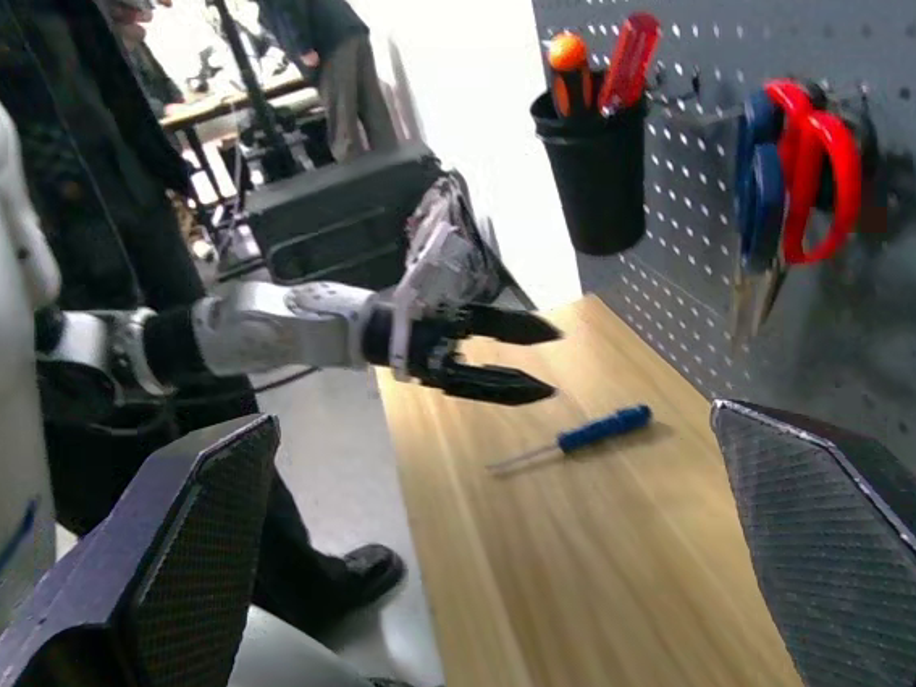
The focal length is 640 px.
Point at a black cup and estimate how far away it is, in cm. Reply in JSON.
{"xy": [596, 154], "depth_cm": 41.9}
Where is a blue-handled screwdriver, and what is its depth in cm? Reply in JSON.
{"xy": [632, 419], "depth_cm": 54.9}
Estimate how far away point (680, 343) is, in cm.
57.9
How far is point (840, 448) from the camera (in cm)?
7.4
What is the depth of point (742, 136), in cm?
30.6
